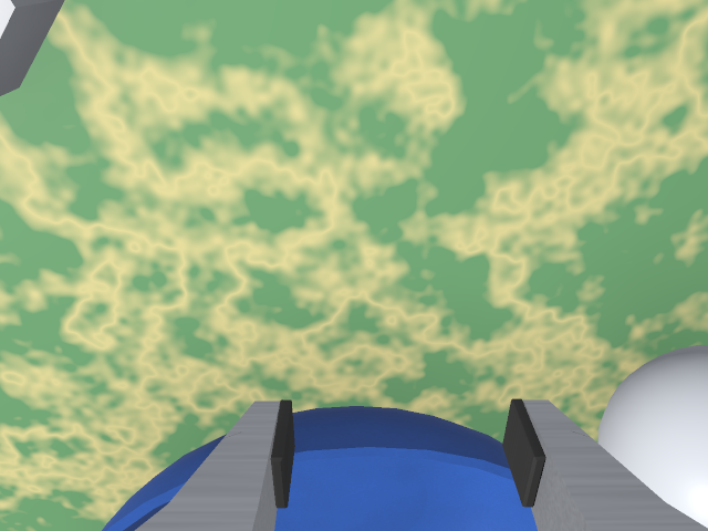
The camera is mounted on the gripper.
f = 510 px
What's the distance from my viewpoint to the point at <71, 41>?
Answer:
10.6 centimeters
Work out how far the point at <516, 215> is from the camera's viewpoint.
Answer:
13.4 centimeters
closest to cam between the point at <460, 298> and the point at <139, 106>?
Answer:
The point at <139, 106>
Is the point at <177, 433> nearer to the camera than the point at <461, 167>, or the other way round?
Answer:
The point at <461, 167>
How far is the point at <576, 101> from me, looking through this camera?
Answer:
11.9 centimeters
